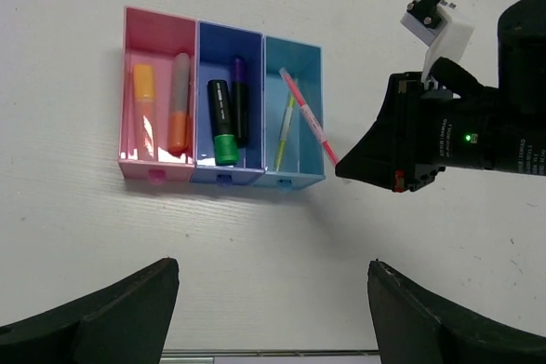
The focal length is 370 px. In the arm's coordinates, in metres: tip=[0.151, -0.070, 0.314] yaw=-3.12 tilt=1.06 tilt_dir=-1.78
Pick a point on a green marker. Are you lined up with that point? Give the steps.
Green marker: pixel (223, 139)
Going straight down, the gripper lands at: (184, 272)
Offset right in the picture ≈ 0.037 m
Offset up in the picture ≈ 0.161 m
Picture right, in the arm's axes = (cos(yaw), sin(yaw)) = (cos(-3.12), sin(-3.12)) = (-1.000, -0.022)
Picture up, in the arm's axes = (-sin(yaw), cos(yaw)) = (0.022, -1.000)
Move = offset right · picture right + offset up · picture up = 0.037 · (-1.000, -0.022) + 0.161 · (0.022, -1.000) = (-0.033, -0.162) m
New position = tip + move = (0.151, -0.070) + (-0.033, -0.162) = (0.118, -0.232) m
Distance to move = √((-0.033)² + (-0.162)²) = 0.165 m
Lined up (within 0.02 m)? 0.165 ≥ 0.02, so no
